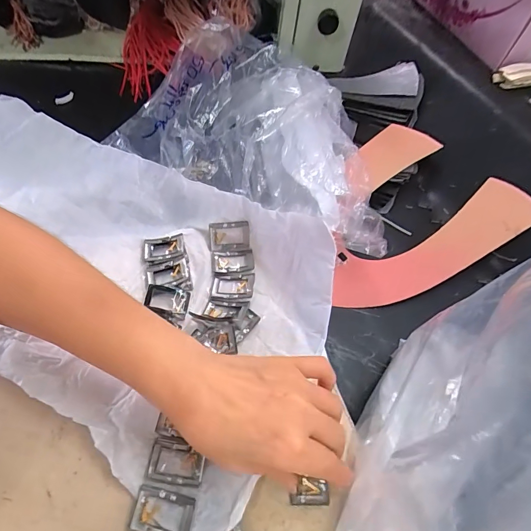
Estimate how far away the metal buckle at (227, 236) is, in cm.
39.6
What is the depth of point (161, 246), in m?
0.38
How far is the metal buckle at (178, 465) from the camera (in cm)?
28.1
